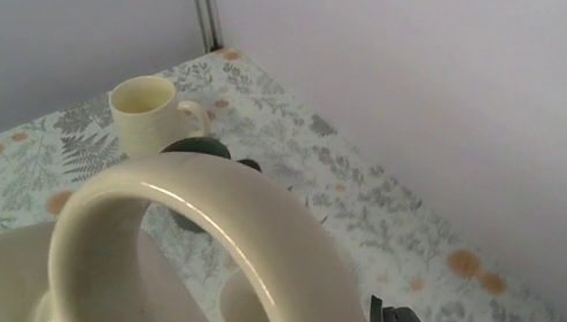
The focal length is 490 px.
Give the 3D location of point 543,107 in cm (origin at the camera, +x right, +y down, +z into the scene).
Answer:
(23.5, -4.8, 42.0)

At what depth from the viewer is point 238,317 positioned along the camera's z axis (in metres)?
0.464

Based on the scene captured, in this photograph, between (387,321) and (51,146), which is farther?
(51,146)

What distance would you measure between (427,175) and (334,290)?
22.72 inches

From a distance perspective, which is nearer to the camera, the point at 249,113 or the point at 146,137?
the point at 146,137

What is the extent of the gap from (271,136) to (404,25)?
297 millimetres

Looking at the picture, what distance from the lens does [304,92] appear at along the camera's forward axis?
31.33 inches

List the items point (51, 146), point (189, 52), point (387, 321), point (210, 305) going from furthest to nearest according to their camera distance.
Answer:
point (189, 52) → point (51, 146) → point (210, 305) → point (387, 321)

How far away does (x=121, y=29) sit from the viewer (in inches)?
34.78

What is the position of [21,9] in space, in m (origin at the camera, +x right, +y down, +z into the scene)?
(-0.389, -0.226, 0.785)

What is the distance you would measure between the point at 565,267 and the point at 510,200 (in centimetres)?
8.8

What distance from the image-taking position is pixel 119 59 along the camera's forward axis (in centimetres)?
91.1

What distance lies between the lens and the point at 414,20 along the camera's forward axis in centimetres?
51.3

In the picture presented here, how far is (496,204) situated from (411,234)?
0.393ft

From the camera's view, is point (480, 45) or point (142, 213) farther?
point (480, 45)

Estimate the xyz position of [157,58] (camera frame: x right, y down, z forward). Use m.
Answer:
(-0.230, -0.192, 0.951)

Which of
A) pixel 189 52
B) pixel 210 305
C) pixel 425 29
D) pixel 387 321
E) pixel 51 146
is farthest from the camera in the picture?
pixel 189 52

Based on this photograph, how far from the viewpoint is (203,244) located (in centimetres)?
62.4

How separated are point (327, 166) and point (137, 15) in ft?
1.454

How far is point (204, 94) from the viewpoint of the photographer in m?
0.848

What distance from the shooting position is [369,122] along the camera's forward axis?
0.678 meters

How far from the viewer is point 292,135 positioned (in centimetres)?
76.0

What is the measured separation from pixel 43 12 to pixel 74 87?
0.140 metres
